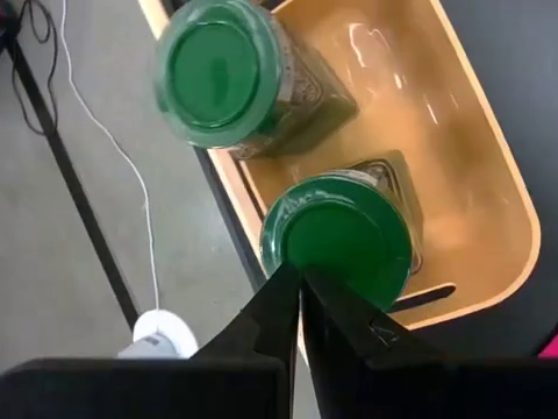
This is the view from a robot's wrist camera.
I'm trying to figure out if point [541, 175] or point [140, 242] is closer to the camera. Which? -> Looking at point [541, 175] and point [140, 242], what sits nearer the lens is point [541, 175].
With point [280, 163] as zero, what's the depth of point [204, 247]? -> Relative to the camera, point [204, 247] is deeper than point [280, 163] by 1.05 m.
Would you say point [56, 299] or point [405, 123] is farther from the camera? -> Of the two, point [56, 299] and point [405, 123], the farther is point [56, 299].
